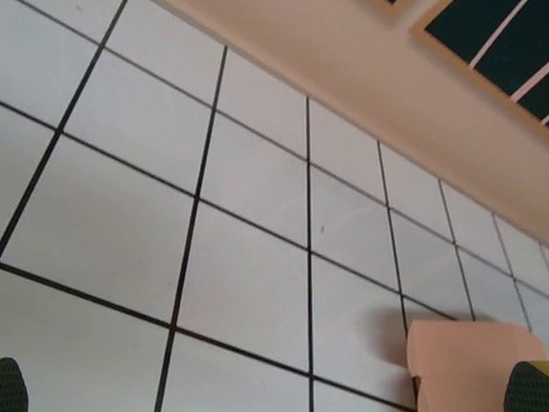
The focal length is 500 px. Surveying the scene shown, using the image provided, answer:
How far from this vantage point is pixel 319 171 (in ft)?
1.499

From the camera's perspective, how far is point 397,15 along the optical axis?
49.4 centimetres

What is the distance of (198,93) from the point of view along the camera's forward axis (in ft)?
1.349

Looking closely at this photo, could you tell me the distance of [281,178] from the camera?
0.418 m

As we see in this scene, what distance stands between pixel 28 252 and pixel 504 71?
19.58 inches

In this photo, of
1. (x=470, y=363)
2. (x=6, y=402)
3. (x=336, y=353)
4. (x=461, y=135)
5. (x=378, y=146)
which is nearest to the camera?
(x=6, y=402)

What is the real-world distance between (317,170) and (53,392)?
0.970ft

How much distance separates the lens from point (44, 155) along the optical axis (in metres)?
0.290

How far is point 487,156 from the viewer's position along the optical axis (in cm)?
62.5

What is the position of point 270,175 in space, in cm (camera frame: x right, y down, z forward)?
(-0.4, -2.5, 41.0)

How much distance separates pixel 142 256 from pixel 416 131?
1.335 ft

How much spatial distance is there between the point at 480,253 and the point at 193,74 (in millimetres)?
369

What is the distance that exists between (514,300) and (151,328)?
0.433 metres

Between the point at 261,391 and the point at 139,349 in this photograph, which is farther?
the point at 261,391

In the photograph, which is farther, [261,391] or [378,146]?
[378,146]

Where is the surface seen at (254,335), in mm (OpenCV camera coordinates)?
(-12, 81, 313)

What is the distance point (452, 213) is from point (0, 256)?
476 millimetres

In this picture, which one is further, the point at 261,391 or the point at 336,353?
the point at 336,353

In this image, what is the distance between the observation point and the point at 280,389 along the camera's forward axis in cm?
30.2

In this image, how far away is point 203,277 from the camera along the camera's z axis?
0.313 m

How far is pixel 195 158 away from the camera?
36.8cm

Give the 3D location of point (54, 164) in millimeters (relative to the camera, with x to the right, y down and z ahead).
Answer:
(-131, -25, 291)

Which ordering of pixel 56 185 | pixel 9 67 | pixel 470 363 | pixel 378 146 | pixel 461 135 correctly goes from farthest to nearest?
pixel 461 135 > pixel 378 146 > pixel 470 363 > pixel 9 67 > pixel 56 185
